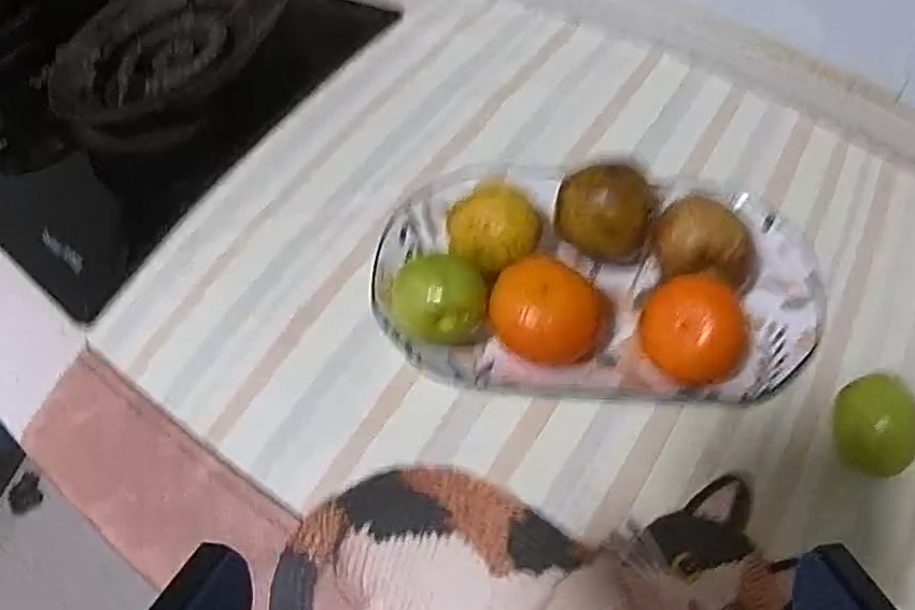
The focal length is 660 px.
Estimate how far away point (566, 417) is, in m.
0.384
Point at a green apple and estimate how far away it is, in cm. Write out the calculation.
Position in the image: (434, 291)
Edges: (389, 292), (486, 304)
Span in pixels = √((486 − 389)² + (304 − 292)²) = 98 px
Actual span ≈ 5.5 cm
Distance from the camera = focal length × actual span ÷ span in pixels = 660 × 5.5 ÷ 98 = 37.0 cm
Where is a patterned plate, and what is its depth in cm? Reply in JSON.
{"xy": [786, 296], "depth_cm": 40.3}
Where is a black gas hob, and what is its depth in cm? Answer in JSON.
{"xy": [81, 121], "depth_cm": 44.9}
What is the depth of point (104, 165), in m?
0.481
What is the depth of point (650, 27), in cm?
52.1
